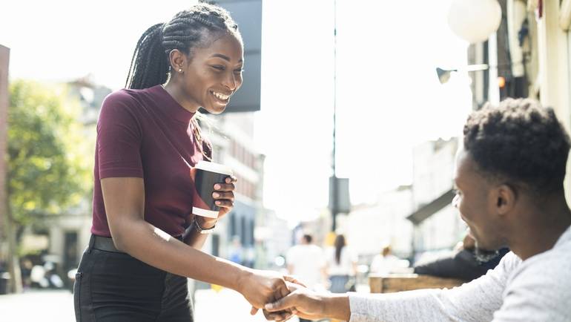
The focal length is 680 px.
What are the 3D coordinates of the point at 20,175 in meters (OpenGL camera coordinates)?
(-11.79, -0.64, -30.08)

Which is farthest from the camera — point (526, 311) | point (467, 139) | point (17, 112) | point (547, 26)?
point (17, 112)

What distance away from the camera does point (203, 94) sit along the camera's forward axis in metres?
2.43

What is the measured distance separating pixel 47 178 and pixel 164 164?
30.6 metres

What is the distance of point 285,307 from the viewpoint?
2.37 metres

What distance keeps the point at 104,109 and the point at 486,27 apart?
546 cm

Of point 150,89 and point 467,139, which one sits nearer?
point 467,139

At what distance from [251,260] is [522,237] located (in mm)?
56523

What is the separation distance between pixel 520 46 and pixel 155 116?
27.9 ft

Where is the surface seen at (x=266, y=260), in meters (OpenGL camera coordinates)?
(-1.27, -6.63, -45.31)

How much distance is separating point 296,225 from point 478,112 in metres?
30.3

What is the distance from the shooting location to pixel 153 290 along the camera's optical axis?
2.18m

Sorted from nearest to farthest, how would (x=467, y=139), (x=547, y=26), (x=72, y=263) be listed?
(x=467, y=139), (x=547, y=26), (x=72, y=263)

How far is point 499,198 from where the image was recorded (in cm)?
175

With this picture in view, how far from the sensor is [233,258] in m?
28.7

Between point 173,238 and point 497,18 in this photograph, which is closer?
point 173,238

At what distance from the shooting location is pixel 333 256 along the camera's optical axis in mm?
11188

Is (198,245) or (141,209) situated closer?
(141,209)

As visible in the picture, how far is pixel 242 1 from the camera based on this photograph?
17.0 feet

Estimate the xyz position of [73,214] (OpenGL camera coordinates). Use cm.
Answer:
(-1408, -356, -4481)

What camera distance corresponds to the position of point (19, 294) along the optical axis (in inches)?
1029

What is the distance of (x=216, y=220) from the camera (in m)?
2.43

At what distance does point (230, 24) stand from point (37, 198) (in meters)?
30.6
